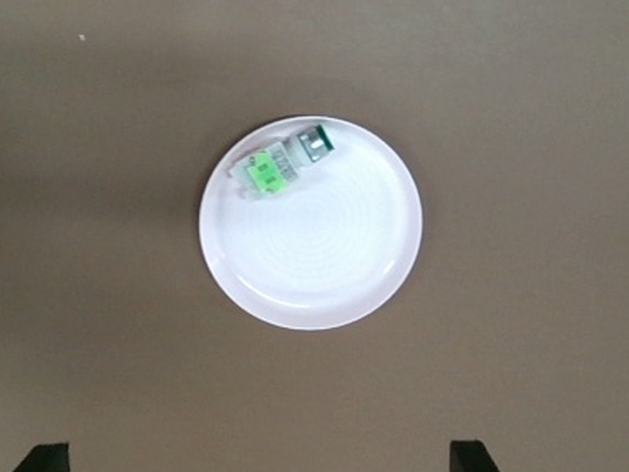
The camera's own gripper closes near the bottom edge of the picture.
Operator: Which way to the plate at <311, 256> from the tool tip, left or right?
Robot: right
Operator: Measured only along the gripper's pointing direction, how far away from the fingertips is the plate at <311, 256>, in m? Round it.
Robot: 0.39
